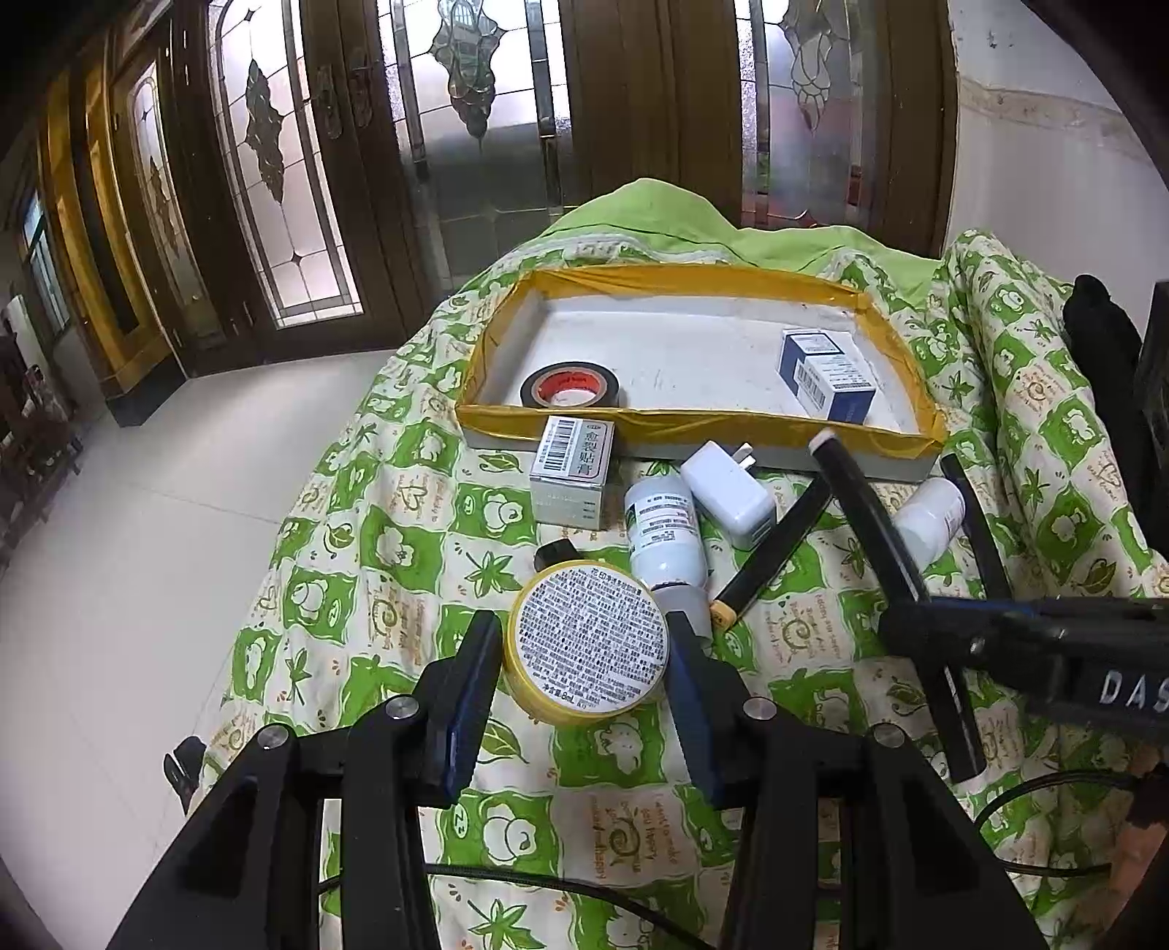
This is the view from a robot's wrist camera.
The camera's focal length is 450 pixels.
- Grasp planning: width of the round yellow tin?
(1) 0.9 inches (2) 1.5 inches (3) 4.2 inches (4) 2.5 inches
- (2) 1.5 inches
- Quick one: the round yellow tin or the green-patterned cover, which is farther out from the camera?
(1) the green-patterned cover (2) the round yellow tin
- (1) the green-patterned cover
- Distance of the green-patterned cover located at (x=349, y=584) relative to the tape roll located at (x=569, y=384)?
(1) 7.3 inches (2) 0.7 inches (3) 1.5 inches (4) 3.4 inches
- (1) 7.3 inches
